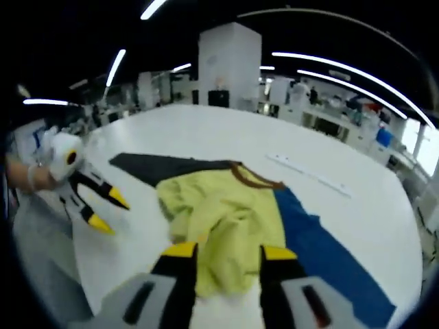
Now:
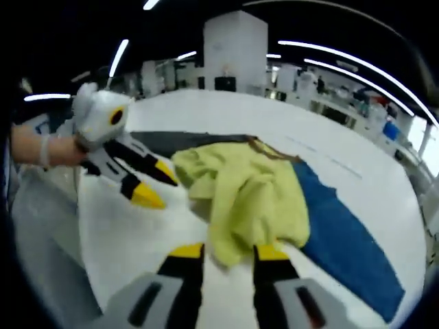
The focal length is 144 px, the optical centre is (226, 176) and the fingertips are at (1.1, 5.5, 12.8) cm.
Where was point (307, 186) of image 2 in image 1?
[288, 216]
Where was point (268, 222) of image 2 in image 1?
[238, 262]
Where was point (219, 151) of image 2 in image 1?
[200, 181]
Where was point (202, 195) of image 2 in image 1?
[180, 230]
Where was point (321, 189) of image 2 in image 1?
[302, 218]
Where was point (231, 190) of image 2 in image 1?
[206, 227]
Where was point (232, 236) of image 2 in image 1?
[208, 271]
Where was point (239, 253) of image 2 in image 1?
[215, 286]
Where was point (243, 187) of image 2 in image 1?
[215, 227]
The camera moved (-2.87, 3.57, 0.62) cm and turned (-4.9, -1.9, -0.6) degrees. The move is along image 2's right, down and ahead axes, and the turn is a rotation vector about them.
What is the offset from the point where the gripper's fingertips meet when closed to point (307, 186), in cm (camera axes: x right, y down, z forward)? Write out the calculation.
In image 1: (288, 216)
Lens distortion: too large to triangulate
Depth ≈ 23.3 cm
Right of the camera ≈ 14.8 cm
Down from the camera ≈ 1.8 cm
From the fingertips = (right, down, depth) − fingertips = (14.8, 1.8, 23.3) − (1.1, 5.5, 12.8) = (13.7, -3.7, 10.5) cm
Between the fingers? no
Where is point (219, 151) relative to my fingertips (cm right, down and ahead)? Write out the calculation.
In image 1: (200, 181)
Lens distortion: small
With the camera's turn undone = (200, 181) rotated by (4.9, 1.9, 0.6) degrees = (205, 168)
Parallax in y = 168 − 151 = 17 px
Pixels from centre = 168 − 176 = -8 px
Depth = (focal length × move down − pixels from centre × move ahead) ÷ parallax = (144 × 3.57 − (-8) × 0.62) ÷ 17 = (514.08 − (-4.96)) ÷ 17 = 519.04 ÷ 17 = 30.5 cm
Right of the camera ≈ -1.5 cm
Down from the camera ≈ -5.5 cm
From the fingertips = (right, down, depth) − fingertips = (-1.5, -5.5, 30.5) − (1.1, 5.5, 12.8) = (-2.6, -11.0, 17.7) cm
Between the fingers? no
